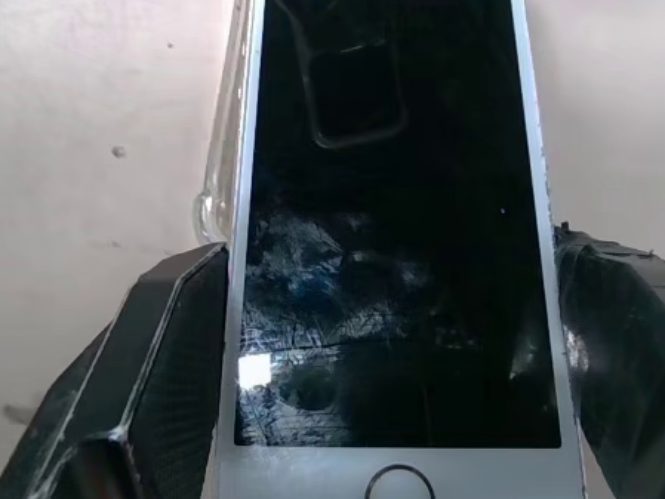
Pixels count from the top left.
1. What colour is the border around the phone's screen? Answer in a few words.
White or pale silver
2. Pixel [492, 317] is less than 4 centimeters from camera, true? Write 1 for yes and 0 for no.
0
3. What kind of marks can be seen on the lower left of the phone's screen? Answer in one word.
Smudges
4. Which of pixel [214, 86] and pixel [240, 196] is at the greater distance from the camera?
pixel [214, 86]
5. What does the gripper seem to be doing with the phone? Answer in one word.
Grasping
